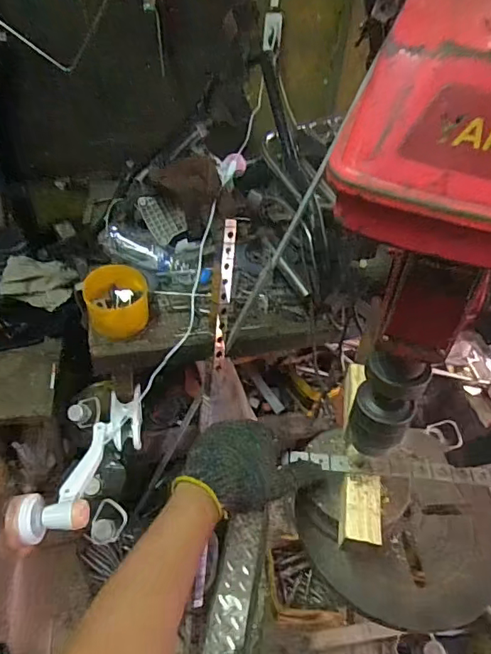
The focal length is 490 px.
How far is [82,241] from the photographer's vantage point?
4.398ft

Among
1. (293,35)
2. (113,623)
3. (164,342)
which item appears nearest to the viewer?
(113,623)

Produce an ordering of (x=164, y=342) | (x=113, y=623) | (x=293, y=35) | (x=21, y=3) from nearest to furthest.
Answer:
(x=113, y=623) < (x=164, y=342) < (x=21, y=3) < (x=293, y=35)

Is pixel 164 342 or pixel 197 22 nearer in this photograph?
pixel 164 342

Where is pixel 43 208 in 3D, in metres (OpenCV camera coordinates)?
(-0.526, -0.310, 1.267)

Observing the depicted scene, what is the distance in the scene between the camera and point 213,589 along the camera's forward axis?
42.46 inches

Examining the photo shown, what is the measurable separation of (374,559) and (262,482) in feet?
0.60

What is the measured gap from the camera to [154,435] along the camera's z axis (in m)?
1.10

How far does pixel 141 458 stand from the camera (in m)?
1.10

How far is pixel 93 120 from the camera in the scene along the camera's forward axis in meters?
1.19

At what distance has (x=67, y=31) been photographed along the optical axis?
1.07 meters

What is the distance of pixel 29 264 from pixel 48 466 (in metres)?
0.50

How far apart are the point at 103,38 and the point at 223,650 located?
135.0 cm

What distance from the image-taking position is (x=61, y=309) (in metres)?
1.25

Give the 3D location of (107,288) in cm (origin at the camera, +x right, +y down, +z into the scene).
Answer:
(-25.1, -7.0, 88.4)

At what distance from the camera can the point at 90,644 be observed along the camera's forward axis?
33.0 cm

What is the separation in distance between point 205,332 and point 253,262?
0.650 feet

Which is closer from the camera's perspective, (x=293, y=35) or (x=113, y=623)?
(x=113, y=623)

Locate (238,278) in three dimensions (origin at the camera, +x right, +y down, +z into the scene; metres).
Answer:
(-0.015, -0.101, 1.010)

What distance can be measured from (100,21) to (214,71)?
0.875ft

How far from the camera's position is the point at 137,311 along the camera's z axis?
2.947 feet

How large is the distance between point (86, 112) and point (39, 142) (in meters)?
0.14
